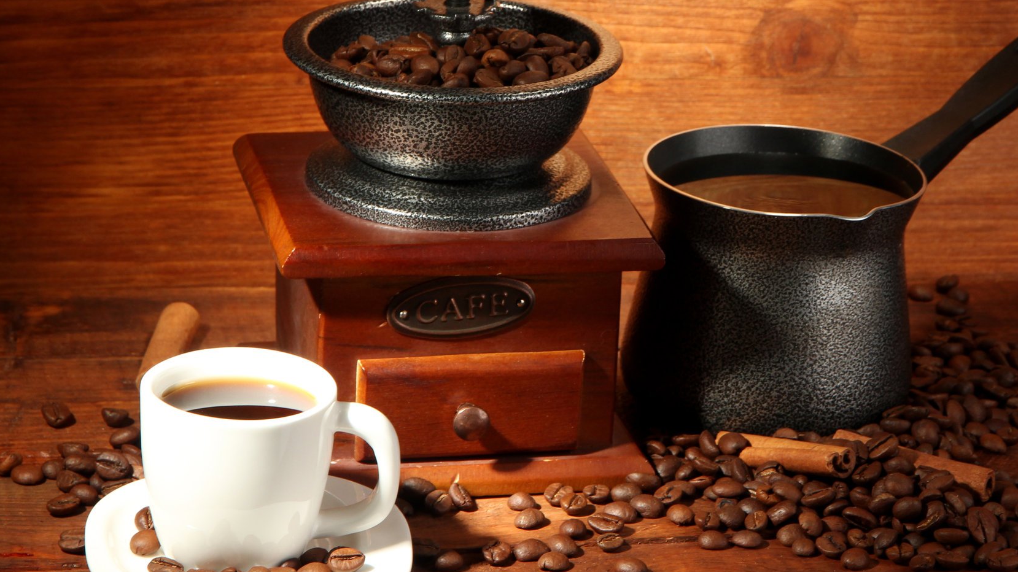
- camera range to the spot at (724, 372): 29.7 inches
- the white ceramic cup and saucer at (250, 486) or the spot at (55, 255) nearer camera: The white ceramic cup and saucer at (250, 486)
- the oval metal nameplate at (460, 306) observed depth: 27.8 inches
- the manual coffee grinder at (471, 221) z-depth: 27.6 inches
